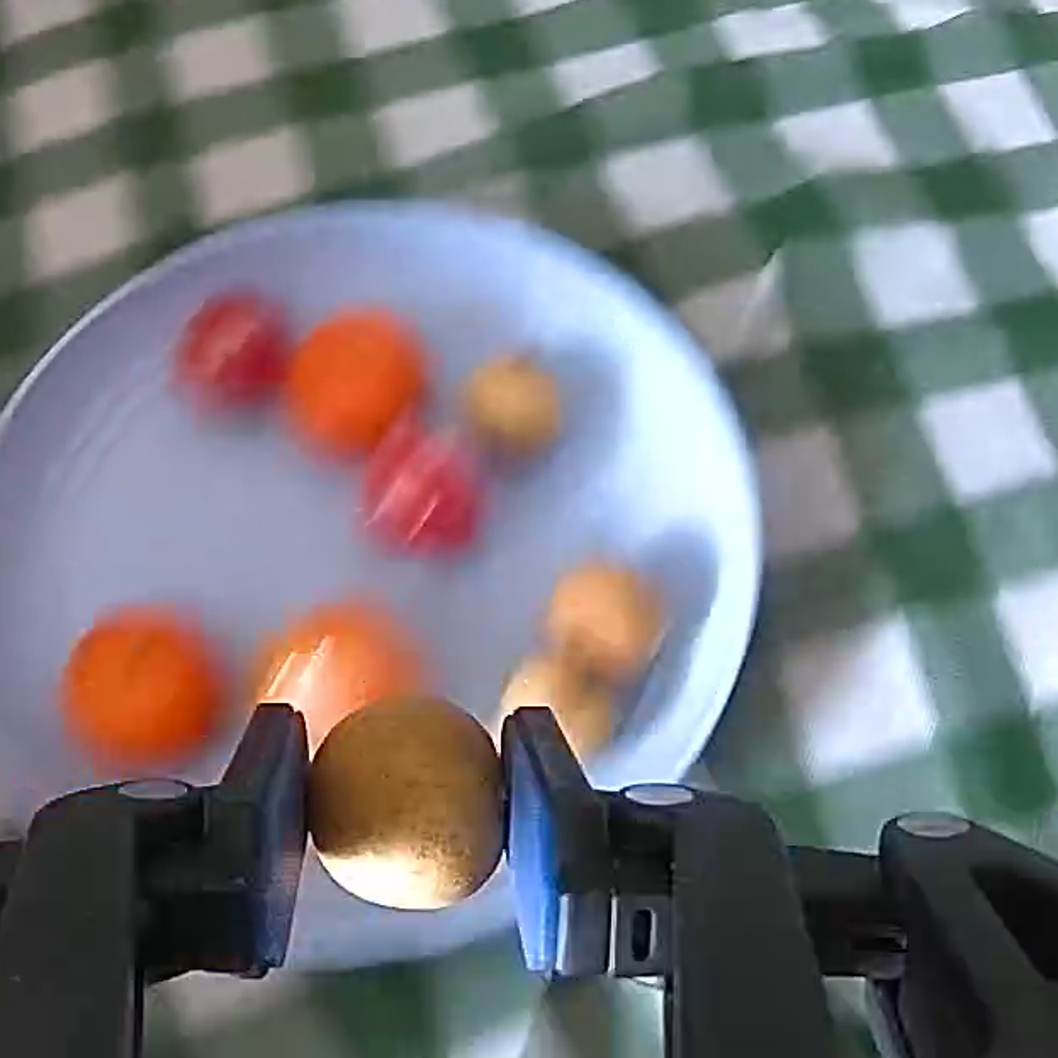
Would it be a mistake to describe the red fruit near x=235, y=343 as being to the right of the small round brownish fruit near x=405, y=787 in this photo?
yes

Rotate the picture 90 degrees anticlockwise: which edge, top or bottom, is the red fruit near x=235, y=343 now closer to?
bottom

